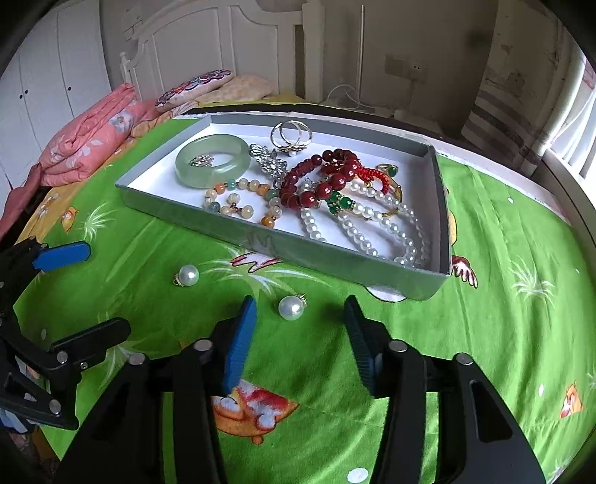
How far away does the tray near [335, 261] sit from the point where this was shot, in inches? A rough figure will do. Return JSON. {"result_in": 5}
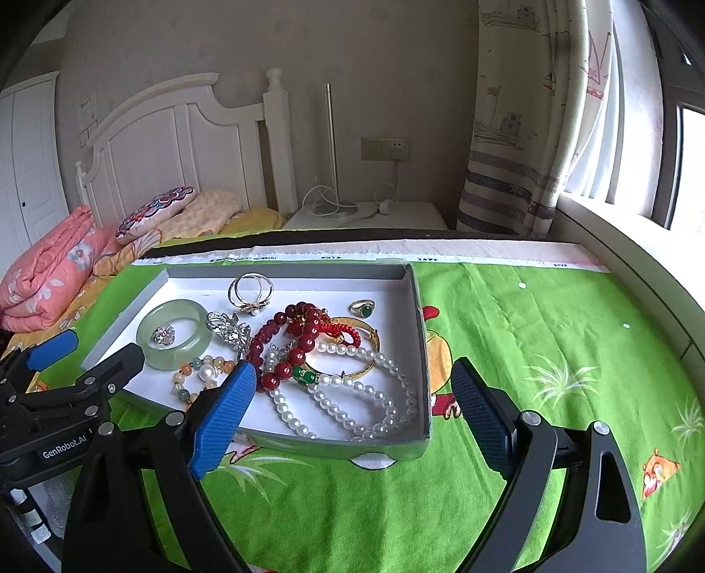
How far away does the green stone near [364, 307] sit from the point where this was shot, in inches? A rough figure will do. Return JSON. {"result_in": 9}
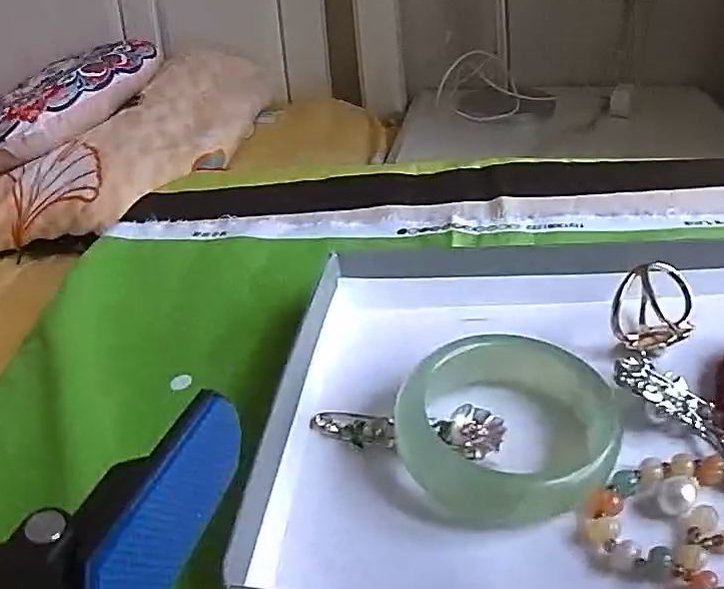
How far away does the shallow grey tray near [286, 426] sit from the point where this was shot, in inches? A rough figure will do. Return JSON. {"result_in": 9}
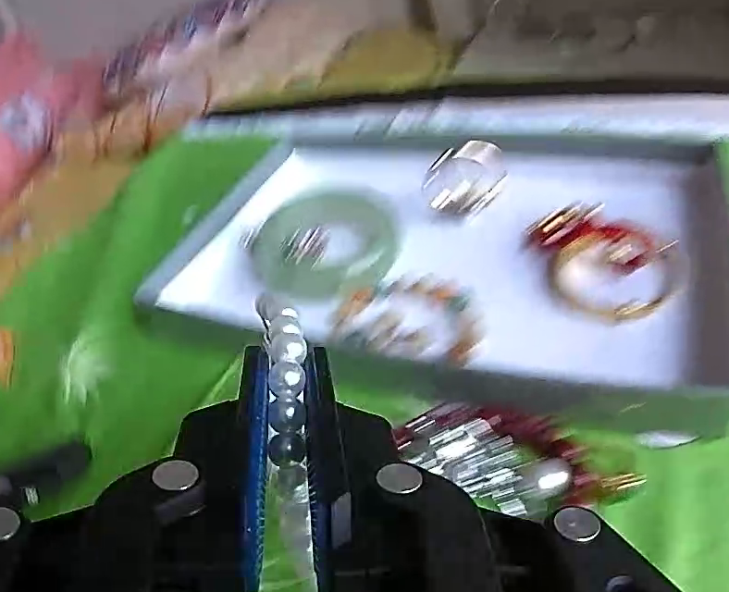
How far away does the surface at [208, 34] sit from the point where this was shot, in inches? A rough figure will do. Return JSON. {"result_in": 37}
